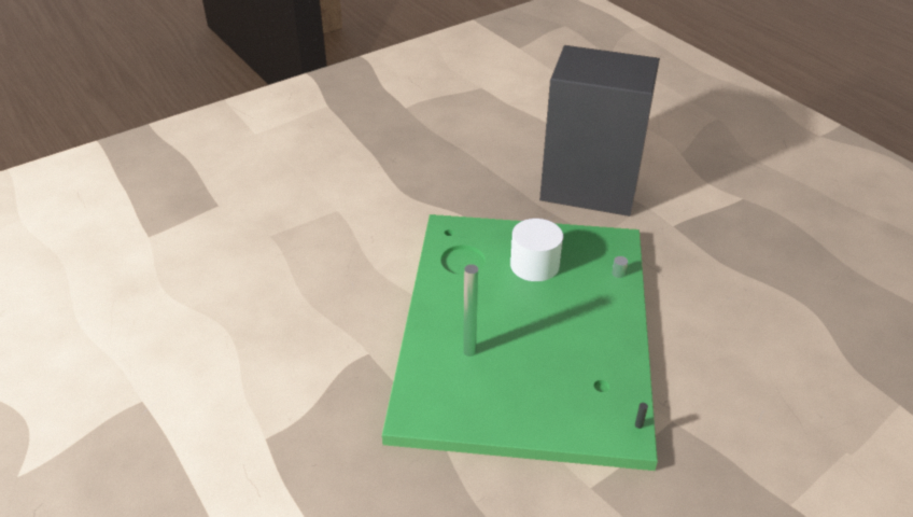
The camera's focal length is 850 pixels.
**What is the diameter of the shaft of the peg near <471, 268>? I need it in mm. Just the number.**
7

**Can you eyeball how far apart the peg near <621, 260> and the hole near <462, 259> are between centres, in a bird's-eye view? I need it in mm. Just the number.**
98

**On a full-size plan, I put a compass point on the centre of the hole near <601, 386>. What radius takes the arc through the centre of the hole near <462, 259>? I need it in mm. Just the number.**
127

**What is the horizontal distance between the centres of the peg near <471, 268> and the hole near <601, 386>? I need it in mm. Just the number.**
76

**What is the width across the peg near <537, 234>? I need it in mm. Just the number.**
31

